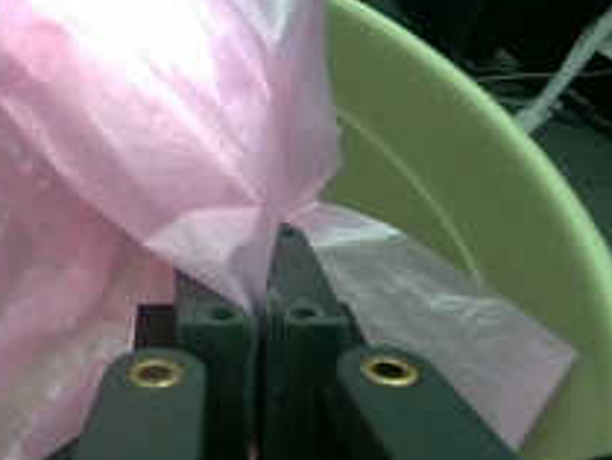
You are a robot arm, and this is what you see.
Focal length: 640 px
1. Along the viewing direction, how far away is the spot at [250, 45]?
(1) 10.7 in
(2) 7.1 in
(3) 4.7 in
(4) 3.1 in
(3)
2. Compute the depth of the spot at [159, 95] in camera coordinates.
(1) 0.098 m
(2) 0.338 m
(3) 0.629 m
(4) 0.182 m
(1)
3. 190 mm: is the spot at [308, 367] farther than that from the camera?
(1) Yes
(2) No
(2)
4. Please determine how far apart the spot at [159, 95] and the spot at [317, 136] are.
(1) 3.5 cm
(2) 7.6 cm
(1)
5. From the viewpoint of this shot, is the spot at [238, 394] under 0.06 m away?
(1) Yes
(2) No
(2)
